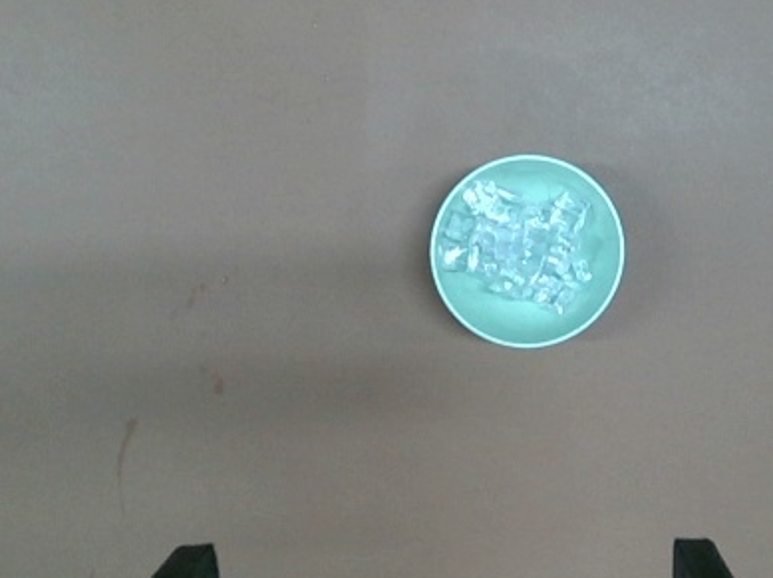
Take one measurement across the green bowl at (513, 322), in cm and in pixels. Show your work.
Real size ≈ 13.7 cm
Opposite edges: (526, 155), (526, 346)
Size in pixels = 346 − 155 = 191 px
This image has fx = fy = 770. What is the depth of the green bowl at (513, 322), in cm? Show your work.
Distance from the camera = focal length × real size / size in pixels = 770 × 13.7 / 191 = 55.2 cm
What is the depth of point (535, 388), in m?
0.604
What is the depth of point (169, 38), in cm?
56.0
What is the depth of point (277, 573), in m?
0.625
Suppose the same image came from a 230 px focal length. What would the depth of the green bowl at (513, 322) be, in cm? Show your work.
Distance from the camera = focal length × real size / size in pixels = 230 × 13.7 / 191 = 16.5 cm
